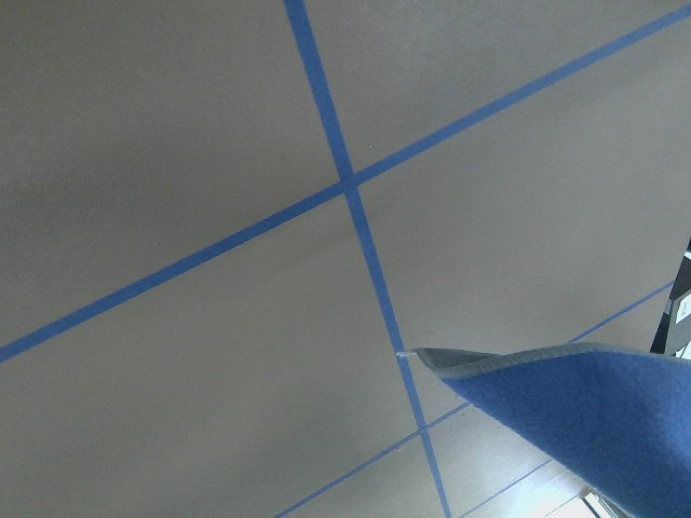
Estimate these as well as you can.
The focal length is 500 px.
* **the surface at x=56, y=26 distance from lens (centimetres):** 21.6
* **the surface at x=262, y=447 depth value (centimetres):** 48.6
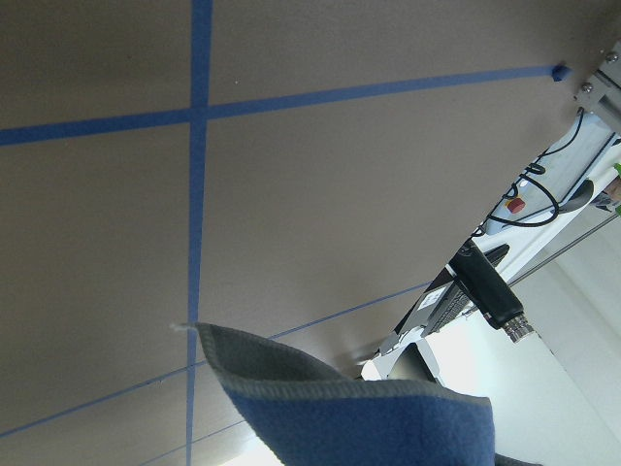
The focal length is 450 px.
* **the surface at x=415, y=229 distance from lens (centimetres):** 53.8
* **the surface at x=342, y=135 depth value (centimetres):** 33.5
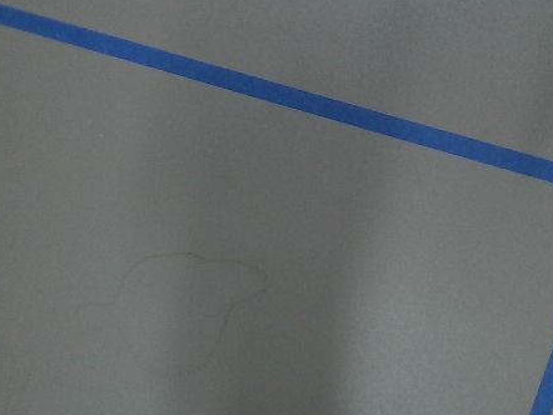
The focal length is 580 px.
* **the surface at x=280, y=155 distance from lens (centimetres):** 29.5
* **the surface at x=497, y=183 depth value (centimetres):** 27.6
